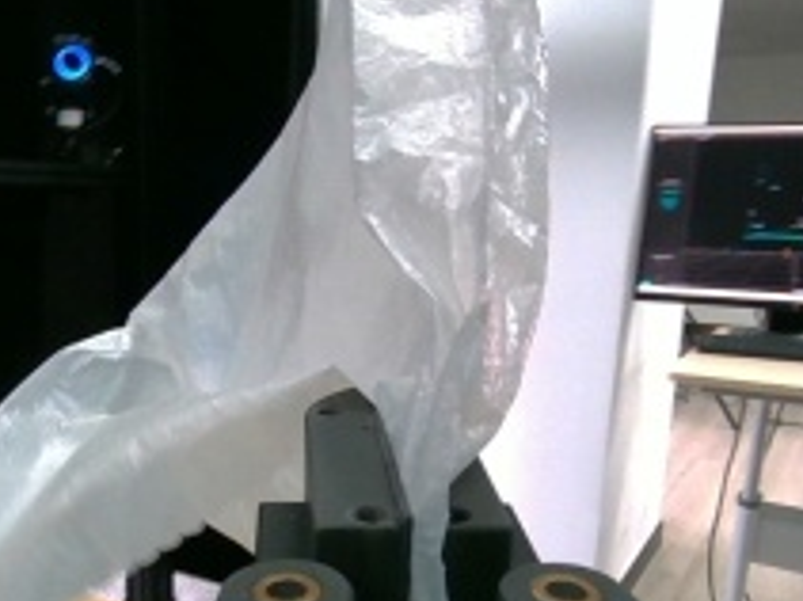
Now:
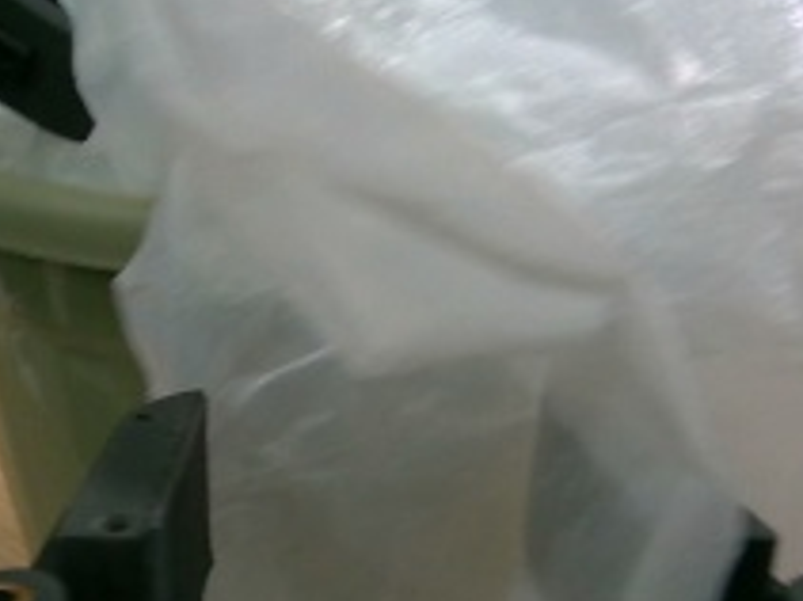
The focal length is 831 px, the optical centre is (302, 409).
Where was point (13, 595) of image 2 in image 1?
on the gripper
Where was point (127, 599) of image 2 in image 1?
on the gripper
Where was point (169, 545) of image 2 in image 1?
on the gripper
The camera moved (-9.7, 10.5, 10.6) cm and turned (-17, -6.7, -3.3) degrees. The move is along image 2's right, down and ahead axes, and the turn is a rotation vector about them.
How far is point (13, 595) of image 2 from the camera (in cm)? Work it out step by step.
Same point in image 1: it moves with the camera, so can't triangulate
Estimated depth ≈ 6.7 cm
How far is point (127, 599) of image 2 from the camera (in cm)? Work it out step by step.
Same point in image 1: it moves with the camera, so can't triangulate
Estimated depth ≈ 7.0 cm
